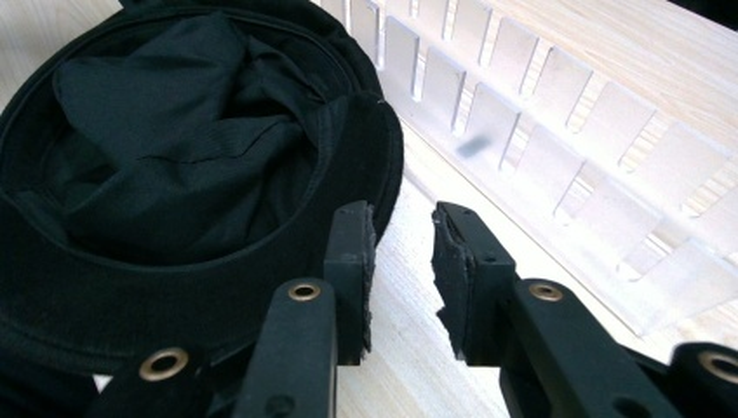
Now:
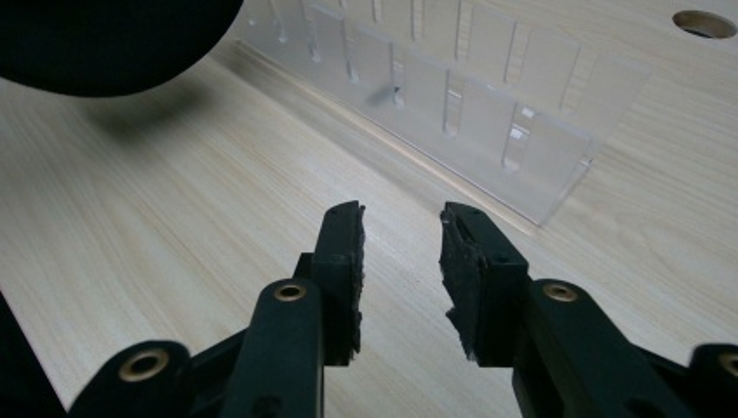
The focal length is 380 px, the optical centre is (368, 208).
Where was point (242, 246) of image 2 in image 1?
hidden
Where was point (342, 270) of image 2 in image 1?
on the gripper
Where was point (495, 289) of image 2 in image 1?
on the gripper
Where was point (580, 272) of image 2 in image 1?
hidden
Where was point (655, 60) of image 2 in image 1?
out of view
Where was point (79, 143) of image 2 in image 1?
hidden
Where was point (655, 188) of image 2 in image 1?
out of view
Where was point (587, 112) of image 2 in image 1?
[715, 221]
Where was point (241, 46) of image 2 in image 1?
hidden
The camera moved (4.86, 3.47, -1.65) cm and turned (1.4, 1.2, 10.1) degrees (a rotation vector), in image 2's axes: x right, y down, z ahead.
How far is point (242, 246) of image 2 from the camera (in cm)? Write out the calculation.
Same point in image 1: hidden, so can't triangulate
Depth ≈ 20.8 cm
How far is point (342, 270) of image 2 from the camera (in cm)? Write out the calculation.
Same point in image 1: it moves with the camera, so can't triangulate
Depth ≈ 7.6 cm
